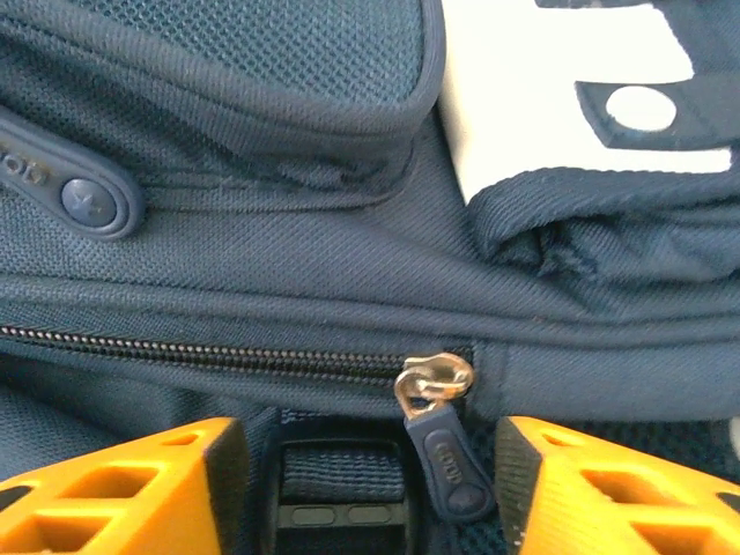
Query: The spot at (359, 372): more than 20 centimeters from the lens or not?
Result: no
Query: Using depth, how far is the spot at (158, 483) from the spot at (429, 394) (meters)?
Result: about 0.069 meters
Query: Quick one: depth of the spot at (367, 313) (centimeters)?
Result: about 11.3 centimeters
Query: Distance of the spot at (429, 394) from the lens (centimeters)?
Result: about 11.7 centimeters
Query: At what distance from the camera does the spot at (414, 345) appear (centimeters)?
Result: about 11.7 centimeters
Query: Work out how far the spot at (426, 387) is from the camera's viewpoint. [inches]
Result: about 4.6 inches
